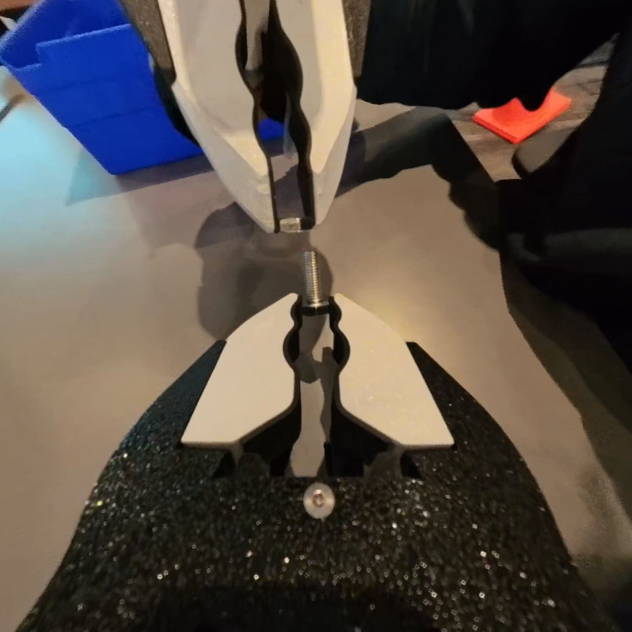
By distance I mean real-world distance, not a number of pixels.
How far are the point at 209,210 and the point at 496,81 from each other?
25.7cm

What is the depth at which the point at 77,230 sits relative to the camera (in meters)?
0.252

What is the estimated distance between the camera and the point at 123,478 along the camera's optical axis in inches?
2.22

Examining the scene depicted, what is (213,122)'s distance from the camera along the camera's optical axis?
92mm

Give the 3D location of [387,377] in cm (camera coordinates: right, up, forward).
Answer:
(2.2, -1.9, 8.1)

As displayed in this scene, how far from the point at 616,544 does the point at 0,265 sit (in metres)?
0.454

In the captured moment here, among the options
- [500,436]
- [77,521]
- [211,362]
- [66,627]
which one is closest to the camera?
[66,627]

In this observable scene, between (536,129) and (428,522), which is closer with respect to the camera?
(428,522)

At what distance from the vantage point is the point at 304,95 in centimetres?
10.0

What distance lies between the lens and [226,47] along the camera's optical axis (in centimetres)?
9.2

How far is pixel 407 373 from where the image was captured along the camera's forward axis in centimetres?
8.2

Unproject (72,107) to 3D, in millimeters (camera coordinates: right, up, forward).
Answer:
(-210, 179, 228)

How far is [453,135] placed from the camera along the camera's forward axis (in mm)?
274

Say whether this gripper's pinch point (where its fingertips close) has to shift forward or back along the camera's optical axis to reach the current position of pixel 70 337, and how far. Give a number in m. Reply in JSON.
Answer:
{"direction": "forward", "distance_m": 0.049}

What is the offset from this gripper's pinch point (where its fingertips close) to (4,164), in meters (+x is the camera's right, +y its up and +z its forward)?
(-0.381, 0.176, 0.180)

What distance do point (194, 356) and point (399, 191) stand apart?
220 millimetres

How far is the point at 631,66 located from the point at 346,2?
0.143m

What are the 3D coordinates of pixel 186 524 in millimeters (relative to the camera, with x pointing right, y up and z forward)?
(-23, -36, 46)

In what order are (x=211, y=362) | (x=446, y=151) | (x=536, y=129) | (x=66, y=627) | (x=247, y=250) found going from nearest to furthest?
(x=66, y=627), (x=211, y=362), (x=247, y=250), (x=446, y=151), (x=536, y=129)

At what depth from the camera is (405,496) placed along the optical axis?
0.165 ft

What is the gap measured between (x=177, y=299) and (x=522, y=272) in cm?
25.3

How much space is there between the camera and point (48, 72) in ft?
0.673

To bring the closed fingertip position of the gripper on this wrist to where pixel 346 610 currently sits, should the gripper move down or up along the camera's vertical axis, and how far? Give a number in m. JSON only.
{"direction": "down", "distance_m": 0.051}

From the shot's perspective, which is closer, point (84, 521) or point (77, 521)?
point (84, 521)

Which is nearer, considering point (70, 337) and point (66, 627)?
point (66, 627)

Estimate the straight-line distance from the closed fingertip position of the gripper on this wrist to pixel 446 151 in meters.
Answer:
0.232

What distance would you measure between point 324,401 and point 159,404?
101 mm
